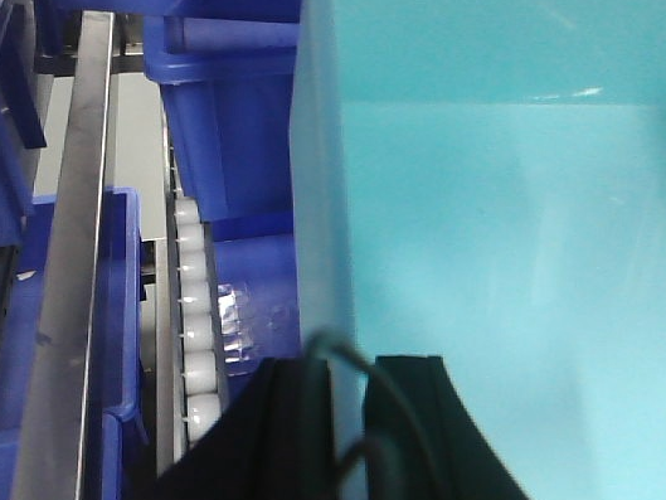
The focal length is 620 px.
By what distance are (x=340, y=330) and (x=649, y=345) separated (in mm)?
133

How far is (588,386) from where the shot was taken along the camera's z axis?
21.7 cm

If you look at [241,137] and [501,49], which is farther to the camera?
[241,137]

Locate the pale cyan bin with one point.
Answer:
(544, 261)

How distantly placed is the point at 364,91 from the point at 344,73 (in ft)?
0.04

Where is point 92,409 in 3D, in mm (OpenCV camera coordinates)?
(-155, 103, 415)

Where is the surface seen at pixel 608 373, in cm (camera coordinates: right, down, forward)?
(9.5, 4.2, 21.8)

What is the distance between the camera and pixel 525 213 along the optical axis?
0.23 m

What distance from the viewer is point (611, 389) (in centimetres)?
21.7

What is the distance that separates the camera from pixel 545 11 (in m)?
0.24

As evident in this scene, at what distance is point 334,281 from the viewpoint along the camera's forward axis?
140 mm

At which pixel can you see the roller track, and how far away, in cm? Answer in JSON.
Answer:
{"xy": [194, 321], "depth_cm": 50.6}

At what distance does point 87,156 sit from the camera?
21.18 inches

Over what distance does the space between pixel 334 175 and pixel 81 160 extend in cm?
45.9

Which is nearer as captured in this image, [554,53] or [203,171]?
[554,53]

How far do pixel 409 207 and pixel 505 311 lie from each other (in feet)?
0.17

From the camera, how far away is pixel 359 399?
10.5cm

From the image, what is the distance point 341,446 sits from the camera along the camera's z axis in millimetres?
103

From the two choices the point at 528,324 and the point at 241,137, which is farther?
the point at 241,137
